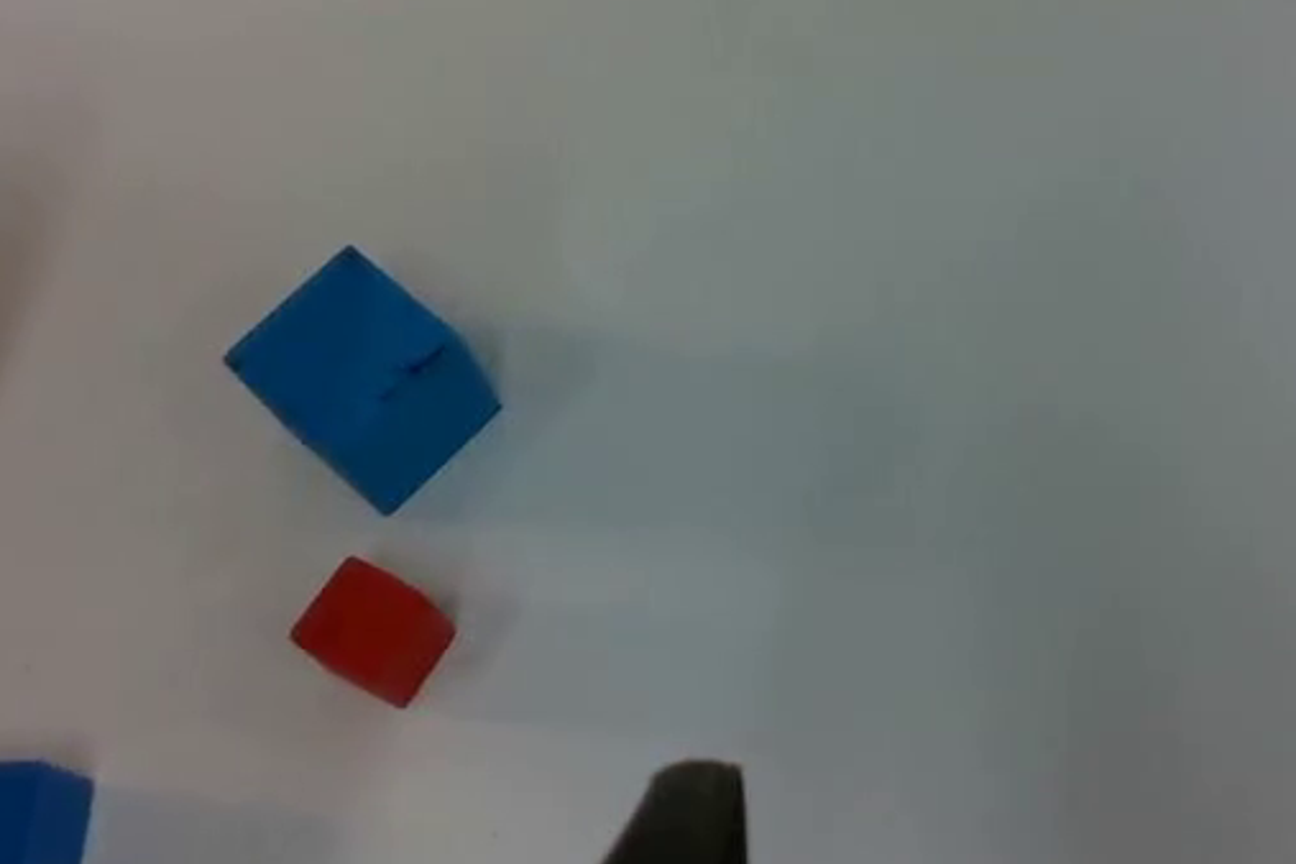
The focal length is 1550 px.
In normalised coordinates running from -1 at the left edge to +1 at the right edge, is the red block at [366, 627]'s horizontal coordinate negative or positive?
negative
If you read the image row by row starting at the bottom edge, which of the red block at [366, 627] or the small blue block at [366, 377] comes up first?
the red block
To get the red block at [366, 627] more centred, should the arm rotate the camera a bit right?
no
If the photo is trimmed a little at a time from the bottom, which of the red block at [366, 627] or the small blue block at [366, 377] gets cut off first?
the red block
